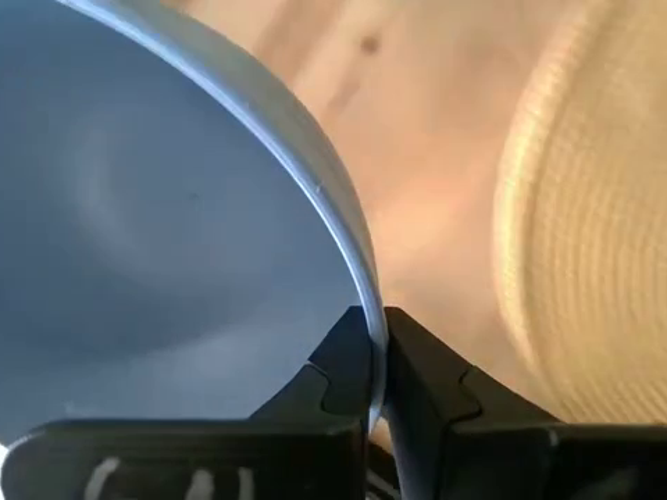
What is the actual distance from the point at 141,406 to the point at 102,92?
9.2 centimetres

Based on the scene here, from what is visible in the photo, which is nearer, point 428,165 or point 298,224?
point 298,224

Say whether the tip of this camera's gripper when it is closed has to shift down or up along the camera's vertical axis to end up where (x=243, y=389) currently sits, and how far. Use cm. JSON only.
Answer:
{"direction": "down", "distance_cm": 2.3}

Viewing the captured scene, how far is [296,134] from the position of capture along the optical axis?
7.8cm

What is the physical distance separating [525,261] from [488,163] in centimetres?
5.0

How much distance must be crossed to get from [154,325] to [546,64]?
0.575ft

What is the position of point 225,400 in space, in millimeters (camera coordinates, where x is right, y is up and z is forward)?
(-33, -46, 138)

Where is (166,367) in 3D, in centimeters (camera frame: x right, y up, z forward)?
(-5.4, -3.8, 14.4)

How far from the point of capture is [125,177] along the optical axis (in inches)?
5.10

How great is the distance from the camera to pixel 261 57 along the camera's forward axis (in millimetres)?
202

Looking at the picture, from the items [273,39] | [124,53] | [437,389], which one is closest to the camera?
[437,389]

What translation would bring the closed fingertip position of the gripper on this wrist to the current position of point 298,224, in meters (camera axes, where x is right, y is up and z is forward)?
(-0.021, 0.027, 0.013)

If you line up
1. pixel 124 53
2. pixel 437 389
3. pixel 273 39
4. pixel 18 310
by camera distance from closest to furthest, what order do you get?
pixel 437 389
pixel 124 53
pixel 18 310
pixel 273 39

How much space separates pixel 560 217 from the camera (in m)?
0.20

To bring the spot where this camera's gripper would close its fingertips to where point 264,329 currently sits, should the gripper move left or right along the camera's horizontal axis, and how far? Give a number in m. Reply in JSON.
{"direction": "left", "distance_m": 0.033}

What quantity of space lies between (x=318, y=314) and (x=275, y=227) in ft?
0.09

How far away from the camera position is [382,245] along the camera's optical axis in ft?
0.73

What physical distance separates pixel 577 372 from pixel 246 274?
18.2 centimetres

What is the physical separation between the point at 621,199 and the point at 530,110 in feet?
0.18

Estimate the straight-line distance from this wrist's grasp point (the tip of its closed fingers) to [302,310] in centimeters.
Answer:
3.0

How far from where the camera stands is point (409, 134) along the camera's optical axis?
0.655 feet

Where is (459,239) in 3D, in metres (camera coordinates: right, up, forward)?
(0.060, 0.005, 0.213)

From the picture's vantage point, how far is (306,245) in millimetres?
124

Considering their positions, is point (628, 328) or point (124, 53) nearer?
point (124, 53)

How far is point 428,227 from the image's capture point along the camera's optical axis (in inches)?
8.43

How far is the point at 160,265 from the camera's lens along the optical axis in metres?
0.14

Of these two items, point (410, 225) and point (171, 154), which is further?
point (410, 225)
